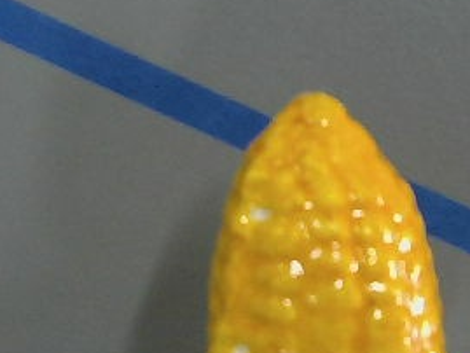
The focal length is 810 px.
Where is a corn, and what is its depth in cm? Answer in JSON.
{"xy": [325, 343], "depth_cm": 13.2}
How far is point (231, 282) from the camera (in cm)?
14.2
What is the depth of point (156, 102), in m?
0.19
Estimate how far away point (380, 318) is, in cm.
13.3
